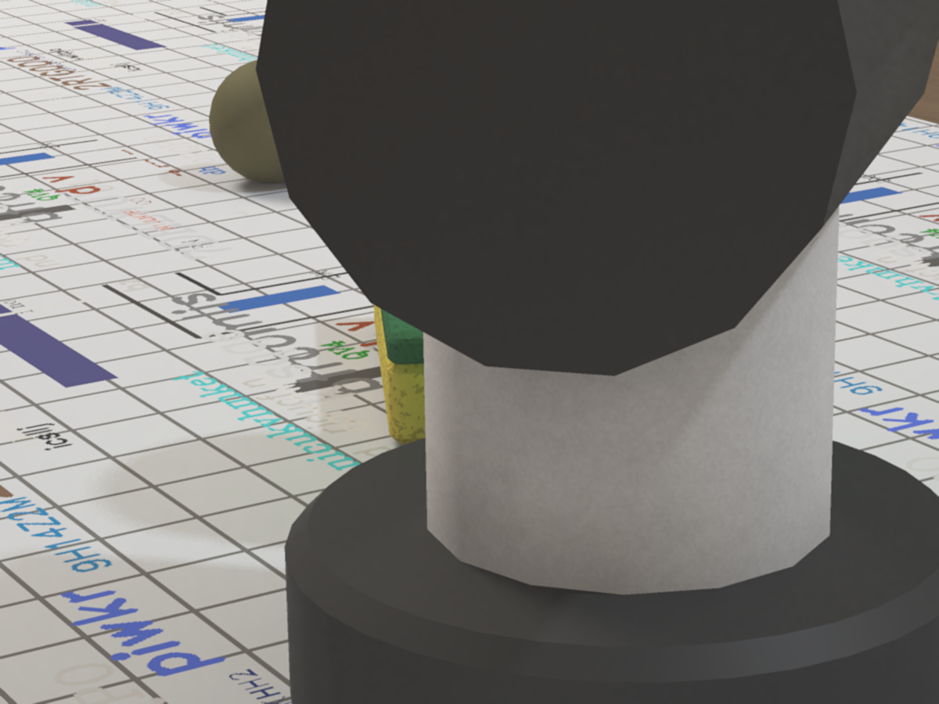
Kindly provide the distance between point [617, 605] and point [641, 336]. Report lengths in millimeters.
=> Approximately 49 millimetres.
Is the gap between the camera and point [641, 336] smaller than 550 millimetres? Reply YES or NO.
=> YES.
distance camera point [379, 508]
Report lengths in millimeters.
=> Maybe 438 millimetres.
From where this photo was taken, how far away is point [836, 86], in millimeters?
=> Somewhere near 351 millimetres.
